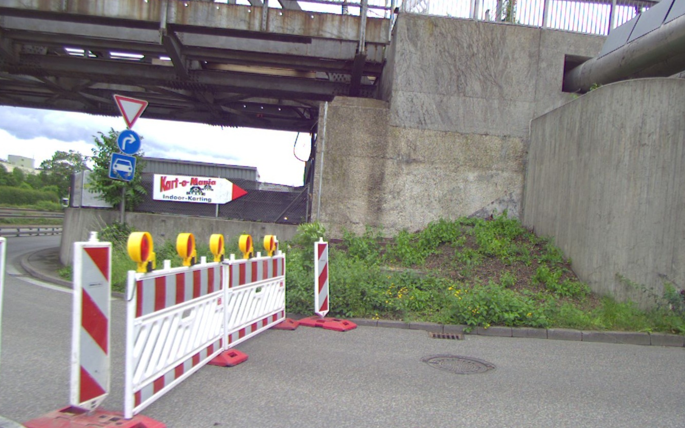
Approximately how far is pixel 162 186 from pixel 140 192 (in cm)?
58

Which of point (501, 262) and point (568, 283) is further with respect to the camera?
point (501, 262)

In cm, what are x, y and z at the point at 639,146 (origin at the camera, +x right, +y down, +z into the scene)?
(537, -117, 940)

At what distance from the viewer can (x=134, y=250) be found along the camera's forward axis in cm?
1231

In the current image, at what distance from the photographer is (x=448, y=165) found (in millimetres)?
13017

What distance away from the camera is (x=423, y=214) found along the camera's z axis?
12966mm

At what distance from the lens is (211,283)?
511 centimetres

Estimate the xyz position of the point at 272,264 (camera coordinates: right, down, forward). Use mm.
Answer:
(-1001, 698, 7143)

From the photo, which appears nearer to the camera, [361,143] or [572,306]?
[572,306]

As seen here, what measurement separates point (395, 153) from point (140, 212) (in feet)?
21.7

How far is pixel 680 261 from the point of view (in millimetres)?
9342

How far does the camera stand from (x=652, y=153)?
30.6ft

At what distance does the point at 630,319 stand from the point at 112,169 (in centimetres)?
1125

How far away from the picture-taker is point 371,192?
42.2 ft

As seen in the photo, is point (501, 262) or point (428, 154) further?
point (428, 154)

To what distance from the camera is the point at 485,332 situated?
7563mm

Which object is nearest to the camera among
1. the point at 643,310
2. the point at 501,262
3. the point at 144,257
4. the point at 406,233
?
the point at 643,310

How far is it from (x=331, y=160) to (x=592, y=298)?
21.7 feet

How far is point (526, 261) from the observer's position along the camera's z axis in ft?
34.3

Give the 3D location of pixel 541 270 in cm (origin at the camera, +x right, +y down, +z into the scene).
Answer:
(383, 106, 983)

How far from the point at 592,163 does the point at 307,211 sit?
830 cm

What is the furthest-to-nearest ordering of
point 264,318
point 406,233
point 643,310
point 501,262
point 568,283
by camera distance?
1. point 406,233
2. point 501,262
3. point 568,283
4. point 643,310
5. point 264,318

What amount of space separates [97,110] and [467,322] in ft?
60.4
